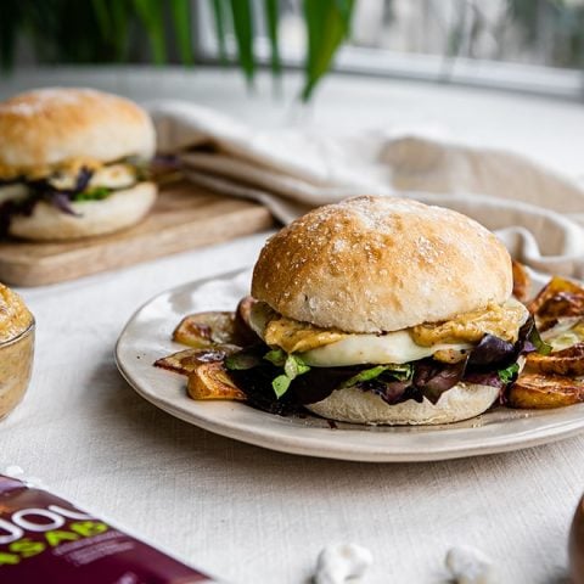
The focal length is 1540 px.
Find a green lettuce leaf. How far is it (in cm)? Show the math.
Location: (378, 370)
Endpoints: (341, 386), (413, 368)
Size in the image = √((413 − 341)² + (386 − 368)²) = 74 px
True size ≈ 2.8 cm
Distance = focal length × true size ÷ size in the image = 1540 × 2.8 ÷ 74 = 58.3 cm
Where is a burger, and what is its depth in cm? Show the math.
Location: (383, 315)
Endpoints: (247, 320), (527, 310)
Size in the image = √((527 − 247)² + (320 − 310)²) = 280 px
True size ≈ 10.6 cm
Distance = focal length × true size ÷ size in the image = 1540 × 10.6 ÷ 280 = 58.3 cm
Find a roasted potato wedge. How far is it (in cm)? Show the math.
Location: (195, 358)
Endpoints: (155, 365), (239, 348)
Size in the image = √((239 − 155)² + (365 − 348)²) = 86 px
True size ≈ 3.5 cm
Distance = focal length × true size ÷ size in the image = 1540 × 3.5 ÷ 86 = 62.7 cm
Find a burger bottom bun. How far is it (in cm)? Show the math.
Location: (406, 410)
Endpoints: (307, 408), (494, 400)
Size in the image = √((494 − 307)² + (408 − 400)²) = 187 px
True size ≈ 7.0 cm
Distance = focal length × true size ÷ size in the image = 1540 × 7.0 ÷ 187 = 57.6 cm
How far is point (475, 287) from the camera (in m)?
0.592
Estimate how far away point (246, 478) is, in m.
0.574
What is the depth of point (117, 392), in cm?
65.6
